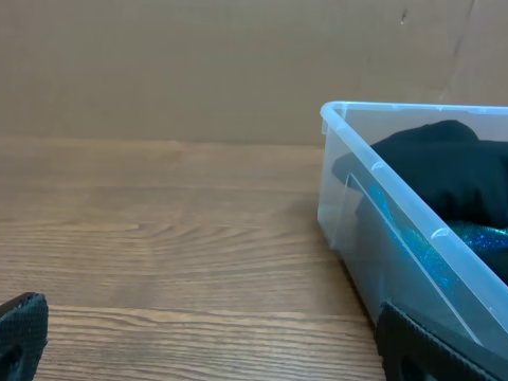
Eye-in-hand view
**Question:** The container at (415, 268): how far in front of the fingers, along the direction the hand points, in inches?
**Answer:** 4.2in

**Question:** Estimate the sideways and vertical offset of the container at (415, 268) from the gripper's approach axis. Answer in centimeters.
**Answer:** 13.3cm to the right, 7.0cm down

